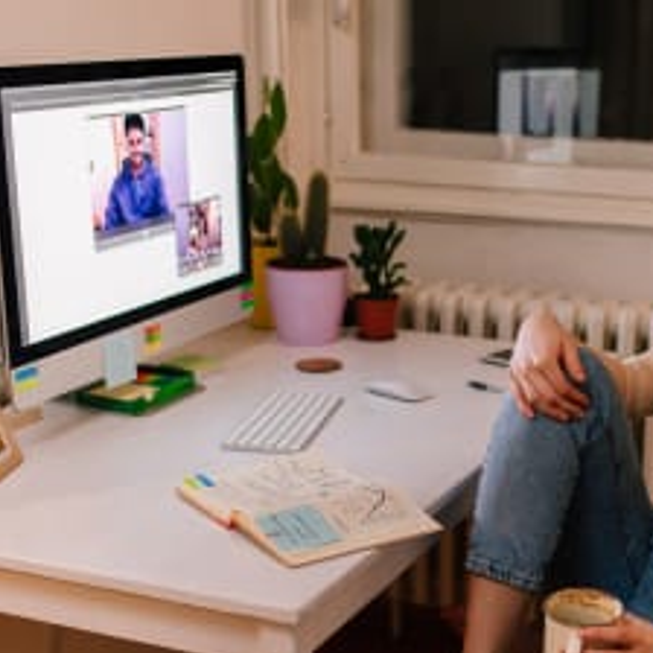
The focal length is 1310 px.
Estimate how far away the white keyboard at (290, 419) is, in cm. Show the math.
Edge pixels: (222, 446), (343, 398)
Real size ~ 18.4 cm
Apparent size = sqrt((343 - 222)**2 + (446 - 398)**2) = 130 px
Depth = focal length * real size / apparent size = 1310 * 18.4 / 130 = 185.4 cm
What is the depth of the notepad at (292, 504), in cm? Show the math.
Edge pixels: (178, 486), (440, 527)
Real size ~ 31.3 cm
Apparent size = sqrt((440 - 178)**2 + (527 - 486)**2) = 265 px
Depth = focal length * real size / apparent size = 1310 * 31.3 / 265 = 154.7 cm
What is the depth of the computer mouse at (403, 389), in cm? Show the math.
Edge pixels: (367, 384), (432, 397)
Real size ~ 10.3 cm
Apparent size = sqrt((432 - 367)**2 + (397 - 384)**2) = 66 px
Depth = focal length * real size / apparent size = 1310 * 10.3 / 66 = 204.4 cm
